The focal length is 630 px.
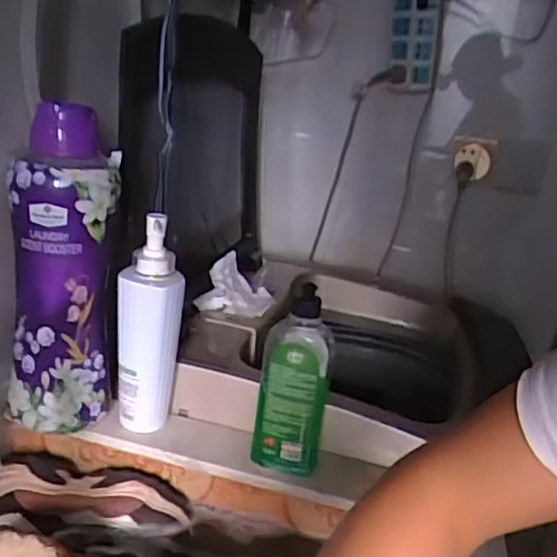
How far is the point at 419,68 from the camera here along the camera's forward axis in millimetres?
1311

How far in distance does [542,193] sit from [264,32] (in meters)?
0.706

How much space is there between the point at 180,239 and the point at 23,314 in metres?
0.486

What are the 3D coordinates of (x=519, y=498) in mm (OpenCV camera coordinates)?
(125, 114, 328)

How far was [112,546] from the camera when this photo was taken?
2.129 feet

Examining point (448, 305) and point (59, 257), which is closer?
point (59, 257)

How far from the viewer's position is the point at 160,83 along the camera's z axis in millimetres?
752

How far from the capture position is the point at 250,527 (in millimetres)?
713

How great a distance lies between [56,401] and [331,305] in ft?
2.167

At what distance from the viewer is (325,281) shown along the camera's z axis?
1.250 m

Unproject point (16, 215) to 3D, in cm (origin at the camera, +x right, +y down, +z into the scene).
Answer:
(-26.7, -6.4, 64.3)

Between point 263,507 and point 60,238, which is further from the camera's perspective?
point 263,507

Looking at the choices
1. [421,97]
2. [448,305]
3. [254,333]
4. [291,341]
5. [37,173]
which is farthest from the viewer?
[421,97]

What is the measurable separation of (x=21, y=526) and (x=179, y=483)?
17.3 centimetres

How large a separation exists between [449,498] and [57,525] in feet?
1.583

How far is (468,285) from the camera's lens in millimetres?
1415

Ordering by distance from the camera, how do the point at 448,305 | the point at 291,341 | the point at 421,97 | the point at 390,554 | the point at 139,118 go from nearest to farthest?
1. the point at 390,554
2. the point at 291,341
3. the point at 139,118
4. the point at 448,305
5. the point at 421,97

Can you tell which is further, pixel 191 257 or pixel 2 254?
pixel 191 257

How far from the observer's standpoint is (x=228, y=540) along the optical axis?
2.271 feet

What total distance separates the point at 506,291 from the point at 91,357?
3.353ft

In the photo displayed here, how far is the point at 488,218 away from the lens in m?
1.376

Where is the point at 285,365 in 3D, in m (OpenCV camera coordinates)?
(0.007, 0.090, 0.656)

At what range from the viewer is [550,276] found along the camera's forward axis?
1.434 meters
